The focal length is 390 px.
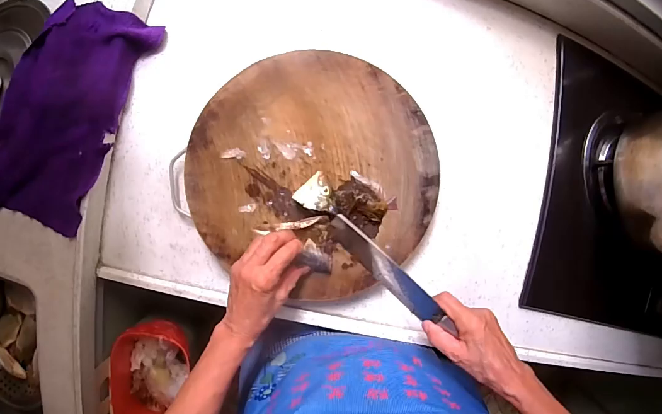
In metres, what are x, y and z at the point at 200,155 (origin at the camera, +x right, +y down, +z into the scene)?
(-0.166, -0.070, 0.479)

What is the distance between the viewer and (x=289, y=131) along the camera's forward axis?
1.569 feet

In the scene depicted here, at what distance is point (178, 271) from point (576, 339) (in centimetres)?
64.7

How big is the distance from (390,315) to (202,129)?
1.182 ft

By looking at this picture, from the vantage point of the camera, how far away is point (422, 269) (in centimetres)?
52.6

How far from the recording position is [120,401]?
607mm

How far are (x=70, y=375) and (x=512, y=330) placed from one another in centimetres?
70.2

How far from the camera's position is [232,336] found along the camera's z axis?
1.324 feet

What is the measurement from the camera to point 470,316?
0.370 meters

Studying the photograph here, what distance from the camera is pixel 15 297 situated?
61.1 cm

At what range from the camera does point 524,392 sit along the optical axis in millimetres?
331

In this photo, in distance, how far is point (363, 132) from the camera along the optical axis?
1.590ft

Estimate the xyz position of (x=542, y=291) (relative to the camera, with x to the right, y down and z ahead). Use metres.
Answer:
(0.327, 0.116, 0.522)

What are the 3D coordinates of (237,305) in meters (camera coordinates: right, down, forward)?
(-0.104, 0.108, 0.410)

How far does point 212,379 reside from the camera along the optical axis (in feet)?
1.241

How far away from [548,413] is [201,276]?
0.473 m

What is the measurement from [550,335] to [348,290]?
0.350 metres
